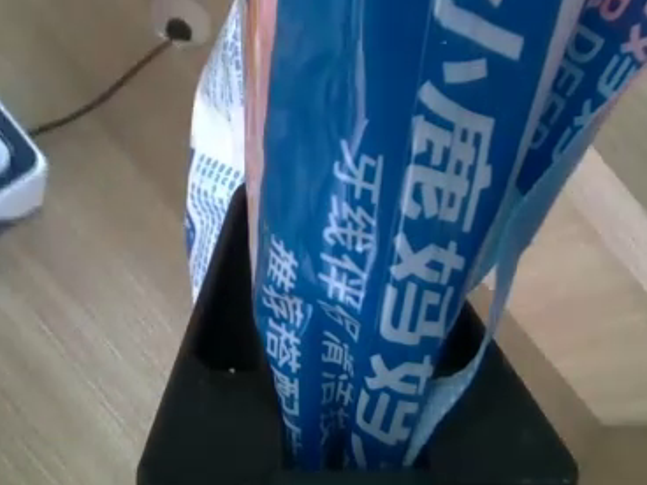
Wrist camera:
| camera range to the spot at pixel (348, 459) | 7.3 cm |
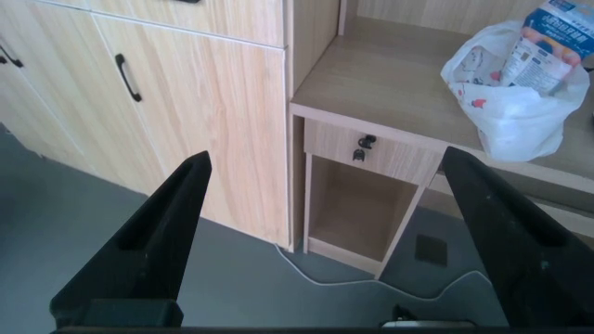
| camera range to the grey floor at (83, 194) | 126.0 cm |
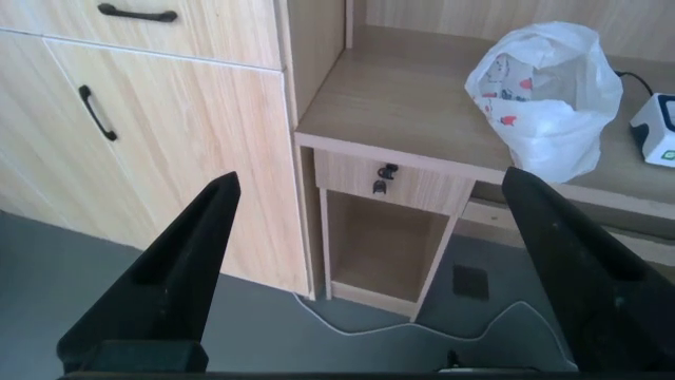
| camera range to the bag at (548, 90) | 67.4 cm |
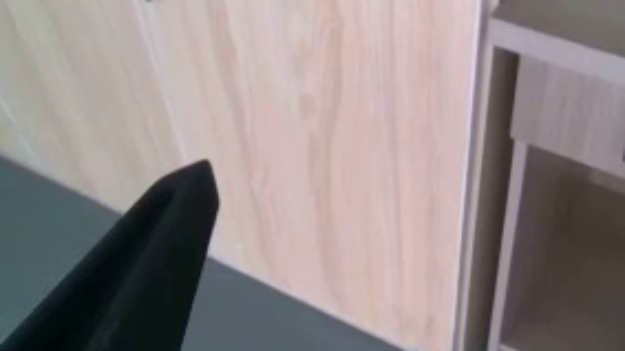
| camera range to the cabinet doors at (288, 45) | 80.8 cm |
